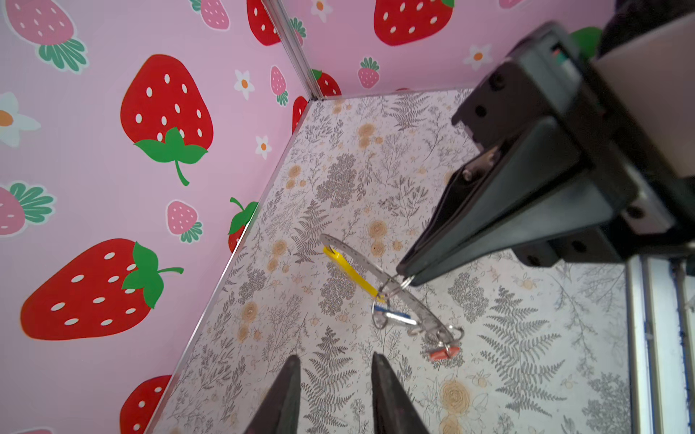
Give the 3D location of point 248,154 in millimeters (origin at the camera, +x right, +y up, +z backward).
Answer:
(-239, 183, -650)

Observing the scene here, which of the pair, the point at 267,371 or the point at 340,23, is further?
the point at 340,23

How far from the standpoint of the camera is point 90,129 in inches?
15.30

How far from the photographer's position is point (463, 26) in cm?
53.3

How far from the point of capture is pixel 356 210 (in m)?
0.549

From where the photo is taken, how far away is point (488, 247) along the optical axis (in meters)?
0.101

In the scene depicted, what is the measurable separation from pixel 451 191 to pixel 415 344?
1.081ft

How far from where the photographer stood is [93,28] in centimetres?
37.5

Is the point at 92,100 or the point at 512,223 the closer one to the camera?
the point at 512,223

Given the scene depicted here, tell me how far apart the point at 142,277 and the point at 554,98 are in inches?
24.57

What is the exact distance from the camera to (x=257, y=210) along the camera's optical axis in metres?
0.673

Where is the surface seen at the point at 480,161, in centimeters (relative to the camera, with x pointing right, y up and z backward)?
(7.6, 3.3, -12.8)

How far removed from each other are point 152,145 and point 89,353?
0.366m

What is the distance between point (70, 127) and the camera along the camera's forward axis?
0.370m

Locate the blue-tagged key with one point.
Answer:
(391, 313)

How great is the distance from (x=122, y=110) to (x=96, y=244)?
220mm

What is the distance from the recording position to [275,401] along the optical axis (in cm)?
7.0

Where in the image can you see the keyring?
(422, 308)

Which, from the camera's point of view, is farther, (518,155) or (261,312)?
(261,312)

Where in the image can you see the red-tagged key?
(444, 353)
